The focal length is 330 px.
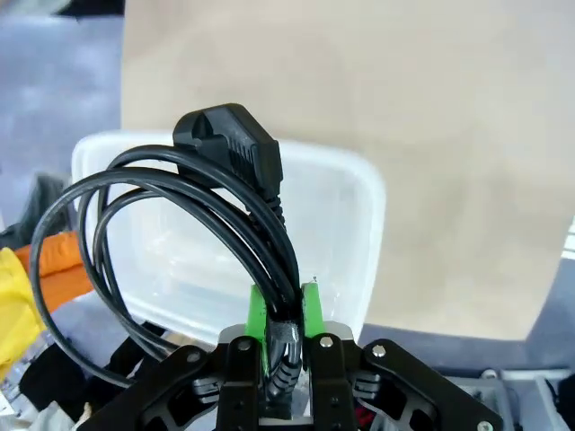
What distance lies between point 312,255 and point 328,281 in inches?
1.56

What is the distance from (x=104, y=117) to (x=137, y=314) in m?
1.511

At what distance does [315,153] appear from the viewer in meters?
0.241

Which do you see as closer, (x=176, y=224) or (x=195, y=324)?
(x=195, y=324)

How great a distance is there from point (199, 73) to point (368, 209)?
0.262 metres

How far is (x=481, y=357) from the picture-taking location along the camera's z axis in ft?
4.260

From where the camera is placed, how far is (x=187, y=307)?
366 mm

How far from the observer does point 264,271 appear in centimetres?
12.9

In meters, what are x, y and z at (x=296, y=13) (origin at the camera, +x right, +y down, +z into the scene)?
(0.009, -0.222, 0.301)

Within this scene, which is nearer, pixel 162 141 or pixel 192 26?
pixel 162 141

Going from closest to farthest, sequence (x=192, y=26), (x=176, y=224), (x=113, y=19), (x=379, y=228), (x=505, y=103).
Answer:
(x=379, y=228), (x=505, y=103), (x=192, y=26), (x=176, y=224), (x=113, y=19)

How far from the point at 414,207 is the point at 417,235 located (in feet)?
0.107

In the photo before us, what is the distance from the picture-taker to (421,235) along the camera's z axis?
0.344 m

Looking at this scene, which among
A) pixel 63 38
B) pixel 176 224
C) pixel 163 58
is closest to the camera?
pixel 163 58

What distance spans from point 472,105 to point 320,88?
0.161 metres

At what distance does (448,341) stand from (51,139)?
2500mm

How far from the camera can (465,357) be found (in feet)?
4.324

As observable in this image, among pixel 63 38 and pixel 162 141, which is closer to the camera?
pixel 162 141

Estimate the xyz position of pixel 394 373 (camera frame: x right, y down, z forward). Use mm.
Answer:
(33, 47, 89)

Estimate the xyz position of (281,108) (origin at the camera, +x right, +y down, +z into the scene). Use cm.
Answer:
(-0.6, -12.3, 34.3)

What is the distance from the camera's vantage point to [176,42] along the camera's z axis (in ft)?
1.140

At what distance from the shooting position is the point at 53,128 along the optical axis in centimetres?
160.3

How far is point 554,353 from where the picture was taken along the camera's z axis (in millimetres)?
1201
